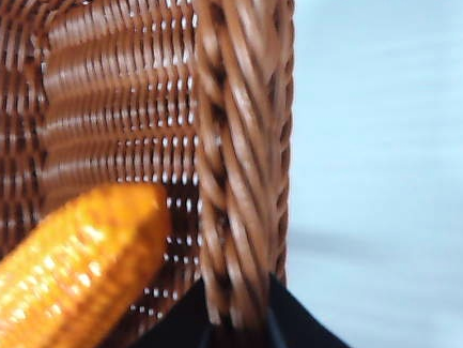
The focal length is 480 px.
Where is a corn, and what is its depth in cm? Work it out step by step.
Pixel: (52, 288)
Opposite edges: (11, 251), (104, 338)
Apparent size = sqrt((104 - 11)^2 + (338 - 251)^2) = 127 px
Physical size: about 4.8 cm
Distance from the camera = focal length * physical size / apparent size = 480 * 4.8 / 127 = 18.1 cm
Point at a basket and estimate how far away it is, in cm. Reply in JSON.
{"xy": [102, 90], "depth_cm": 22.4}
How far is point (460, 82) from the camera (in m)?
0.278
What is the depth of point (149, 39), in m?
0.208
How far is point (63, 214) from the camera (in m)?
0.180
